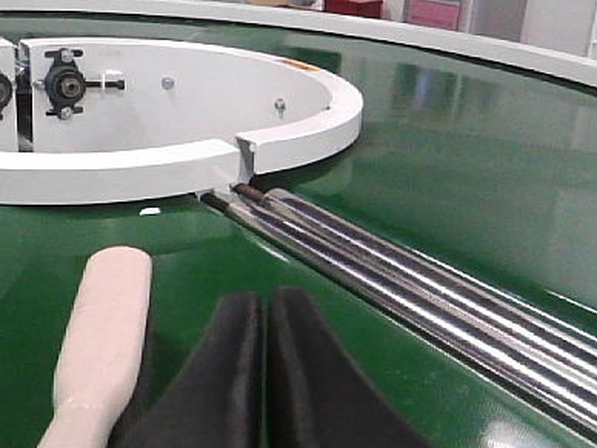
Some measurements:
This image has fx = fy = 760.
Let me know the depth of the broom at (103, 342).
1) 35.2 cm
2) 18.7 cm
1
Let me know the depth of the point at (590, 157).
1) 32.4 cm
2) 89.2 cm
3) 53.7 cm
2
Let me know the depth of the point at (128, 48).
1) 239.4 cm
2) 112.1 cm
2
Let me know the depth of the point at (357, 168).
1) 79.1 cm
2) 43.3 cm
1
Let me know the depth of the point at (43, 31).
1) 76.5 cm
2) 42.9 cm
3) 136.4 cm
4) 243.0 cm
3
Let me know the depth of the point at (185, 194).
1) 115.4 cm
2) 67.3 cm
3) 197.6 cm
2
depth check: the point at (348, 300) vs the point at (308, 33), which is farther
1) the point at (348, 300)
2) the point at (308, 33)
2
